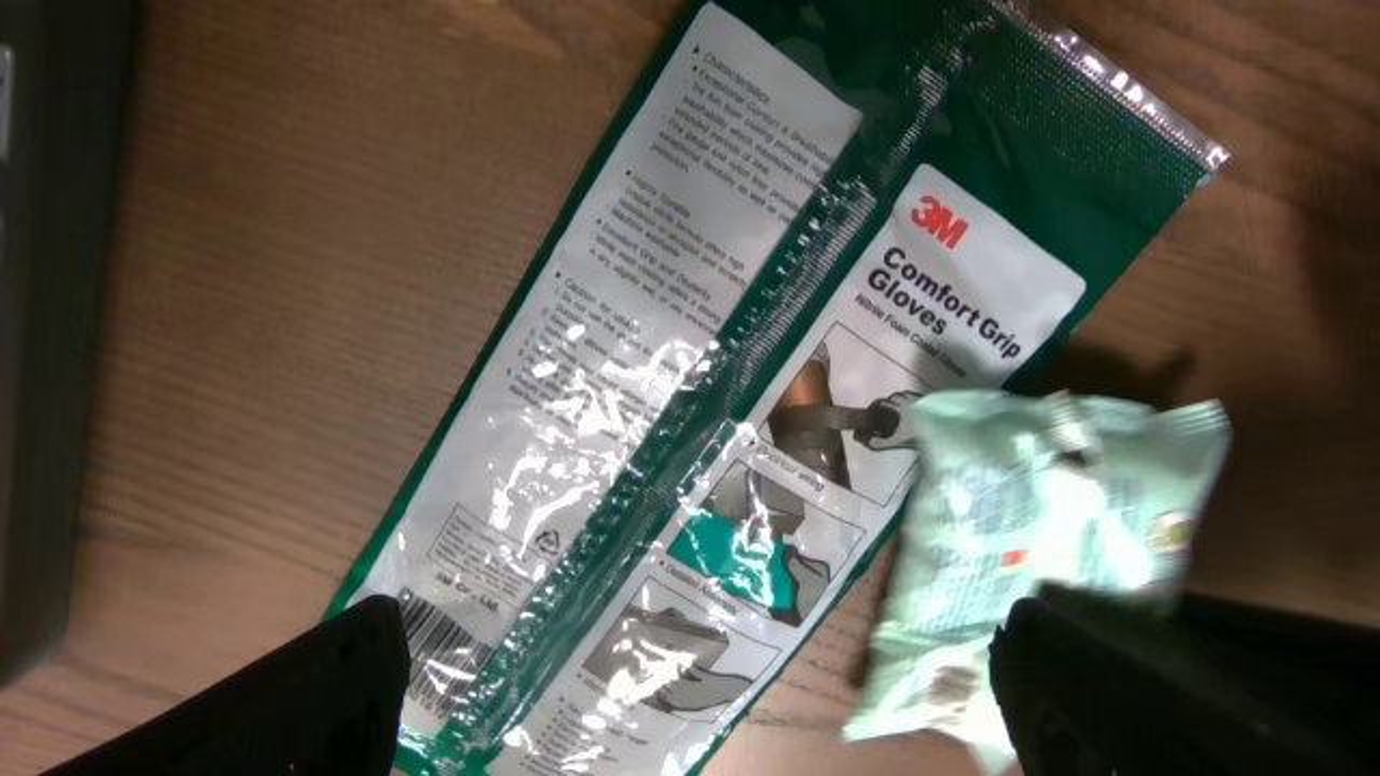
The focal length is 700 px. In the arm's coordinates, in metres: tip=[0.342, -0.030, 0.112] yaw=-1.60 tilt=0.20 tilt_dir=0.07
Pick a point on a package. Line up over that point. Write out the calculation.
Package: pixel (878, 186)
Spot straight below the gripper: (700, 401)
Offset right in the image ≈ 0.048 m
Offset up in the image ≈ 0.062 m
Image right, in the arm's axes = (cos(yaw), sin(yaw)) = (cos(-1.60), sin(-1.60)) = (-0.029, -1.000)
Image up, in the arm's axes = (-sin(yaw), cos(yaw)) = (1.000, -0.029)
Move = offset right * image right + offset up * image up = 0.048 * (-0.029, -1.000) + 0.062 * (1.000, -0.029) = (0.061, -0.050) m
New position = tip + move = (0.342, -0.030) + (0.061, -0.050) = (0.403, -0.080) m
Length of the move = sqrt(0.061^2 + (-0.050)^2) = 0.079 m
Lined up before moving (within 0.02 m)? 0.079 >= 0.02, so no
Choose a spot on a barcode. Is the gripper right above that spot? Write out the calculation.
Barcode: pixel (447, 654)
Spot straight below the gripper: (700, 401)
Offset right in the image ≈ -0.085 m
Offset up in the image ≈ -0.094 m
Image right, in the arm's axes = (cos(yaw), sin(yaw)) = (cos(-1.60), sin(-1.60)) = (-0.029, -1.000)
Image up, in the arm's axes = (-sin(yaw), cos(yaw)) = (1.000, -0.029)
Move = offset right * image right + offset up * image up = -0.085 * (-0.029, -1.000) + (-0.094) * (1.000, -0.029) = (-0.092, 0.088) m
New position = tip + move = (0.342, -0.030) + (-0.092, 0.088) = (0.250, 0.058) m
Length of the move = sqrt((-0.092)^2 + 0.088^2) = 0.127 m
Lined up (within 0.02 m)? 0.127 >= 0.02, so no
